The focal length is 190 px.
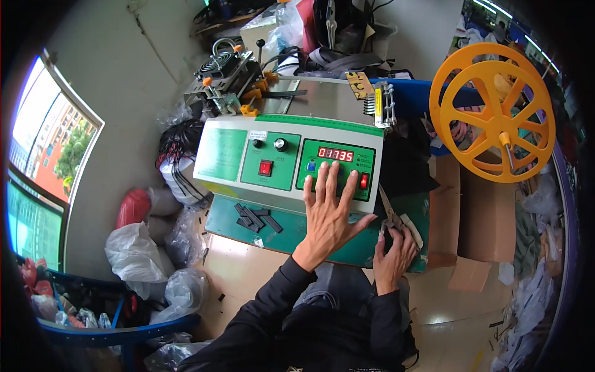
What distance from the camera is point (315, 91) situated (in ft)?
2.044

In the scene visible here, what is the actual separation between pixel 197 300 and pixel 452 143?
1322mm

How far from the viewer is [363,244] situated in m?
0.421

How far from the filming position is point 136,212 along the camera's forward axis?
86.8cm

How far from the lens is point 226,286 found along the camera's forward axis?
3.610 feet

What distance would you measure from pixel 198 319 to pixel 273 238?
3.594ft

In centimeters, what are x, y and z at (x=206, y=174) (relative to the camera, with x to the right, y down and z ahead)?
(-21.2, -3.8, 39.4)

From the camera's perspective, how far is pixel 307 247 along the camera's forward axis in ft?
1.070

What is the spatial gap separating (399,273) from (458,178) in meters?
0.582

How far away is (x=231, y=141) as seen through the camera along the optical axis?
383mm

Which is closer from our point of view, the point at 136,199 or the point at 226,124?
the point at 226,124

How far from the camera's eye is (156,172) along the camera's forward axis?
102.6 cm

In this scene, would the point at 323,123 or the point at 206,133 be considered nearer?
the point at 323,123

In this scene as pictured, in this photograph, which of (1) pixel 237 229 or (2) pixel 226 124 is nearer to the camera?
(2) pixel 226 124

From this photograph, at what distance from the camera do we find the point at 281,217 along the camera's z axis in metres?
0.471

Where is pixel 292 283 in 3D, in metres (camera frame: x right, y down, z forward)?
(-0.013, 0.166, 0.314)

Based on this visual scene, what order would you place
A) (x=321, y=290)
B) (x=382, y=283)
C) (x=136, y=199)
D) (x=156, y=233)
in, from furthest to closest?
(x=156, y=233) > (x=136, y=199) > (x=321, y=290) > (x=382, y=283)

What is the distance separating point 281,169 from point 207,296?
114.3 cm

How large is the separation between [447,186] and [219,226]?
87.2 centimetres

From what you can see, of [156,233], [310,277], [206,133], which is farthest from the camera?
[156,233]

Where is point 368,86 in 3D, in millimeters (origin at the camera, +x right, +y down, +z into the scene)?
(159, -243, 377)

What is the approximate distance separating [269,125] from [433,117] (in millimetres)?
398

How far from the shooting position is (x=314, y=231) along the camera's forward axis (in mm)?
328
